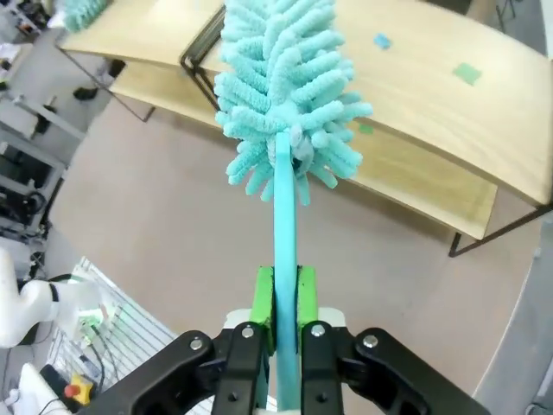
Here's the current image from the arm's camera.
[INFO] the duster at pixel [282, 94] depth: 16.0 cm
[INFO] farther item, the surface at [134, 95] vs the shelves at pixel [433, 94]: the surface at [134, 95]
[INFO] estimated depth of the surface at [416, 200]: 41.1 cm
[INFO] the surface at [332, 286] depth (from camera): 56.3 cm
[INFO] the surface at [412, 223] depth: 55.4 cm
[INFO] closest to lens, the surface at [5, 219] or the surface at [375, 176]: the surface at [375, 176]
[INFO] measured depth of the surface at [174, 111]: 55.6 cm
[INFO] real distance the duster at pixel [282, 94] to the shelves at pixel [433, 94]: 18.3 cm
